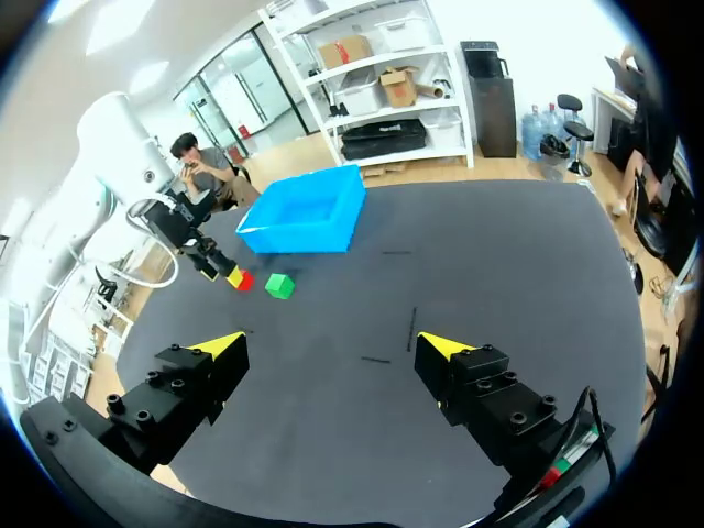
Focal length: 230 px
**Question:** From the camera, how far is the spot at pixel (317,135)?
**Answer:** ~3224 millimeters.

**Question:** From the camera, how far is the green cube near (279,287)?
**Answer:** ~354 millimeters.

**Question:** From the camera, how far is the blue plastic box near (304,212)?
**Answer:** ~512 millimeters.

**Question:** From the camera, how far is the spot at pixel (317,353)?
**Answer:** ~287 millimeters.

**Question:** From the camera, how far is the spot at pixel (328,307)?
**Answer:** ~330 millimeters.

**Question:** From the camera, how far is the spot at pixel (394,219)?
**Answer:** ~396 millimeters.

